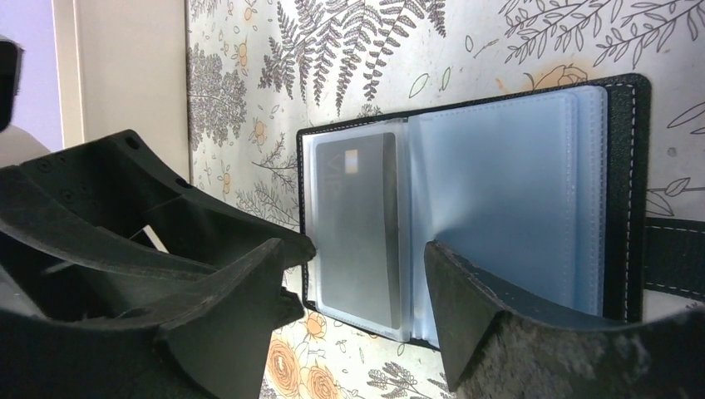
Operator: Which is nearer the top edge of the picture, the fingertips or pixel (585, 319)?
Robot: the fingertips
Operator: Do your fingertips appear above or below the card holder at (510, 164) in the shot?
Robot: below
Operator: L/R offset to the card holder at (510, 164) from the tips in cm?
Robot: right: 5.3
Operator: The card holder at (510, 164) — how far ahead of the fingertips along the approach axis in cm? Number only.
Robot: 0.6
